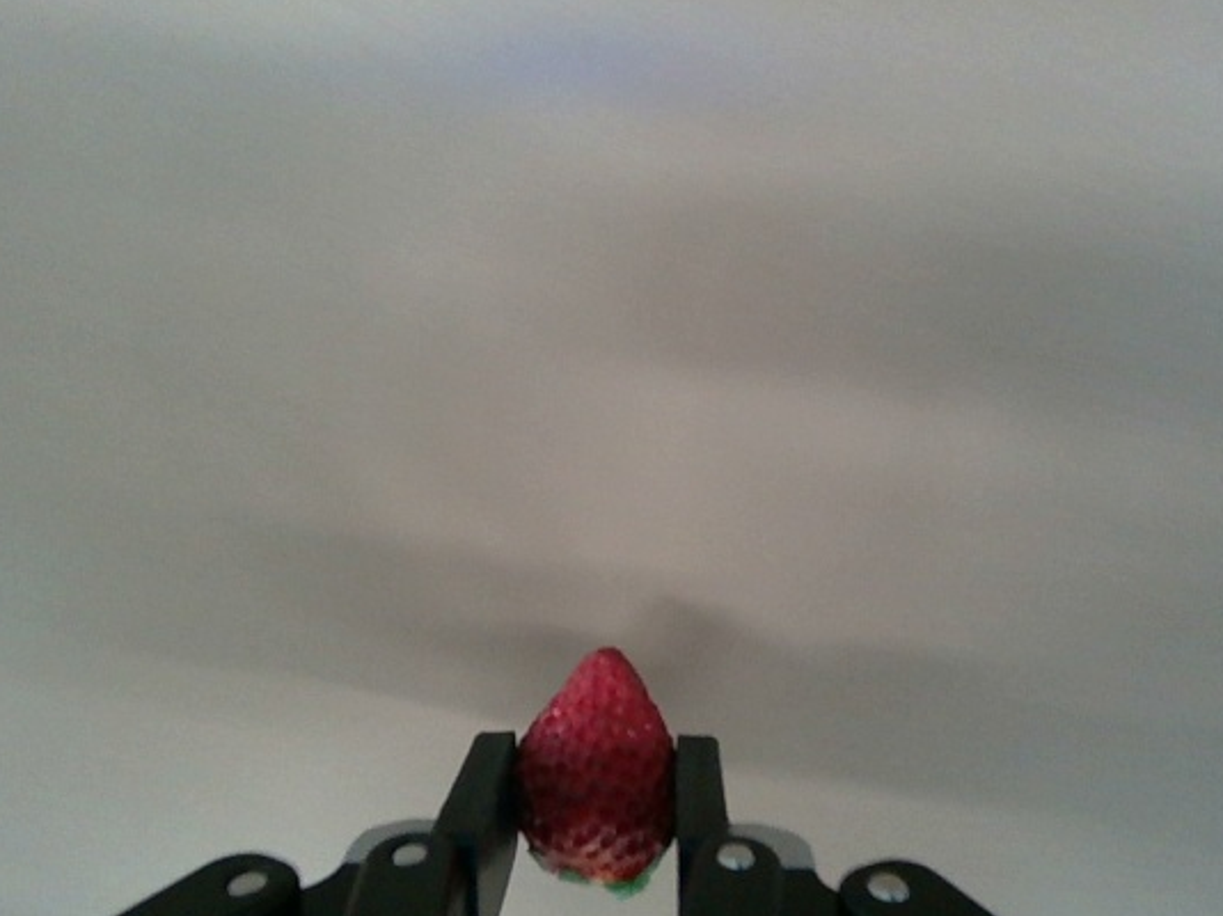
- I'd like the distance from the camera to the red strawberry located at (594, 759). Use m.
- approx. 0.145 m
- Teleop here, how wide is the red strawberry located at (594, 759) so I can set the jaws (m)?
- approx. 0.026 m
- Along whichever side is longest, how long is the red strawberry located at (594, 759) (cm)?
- approx. 3.7 cm
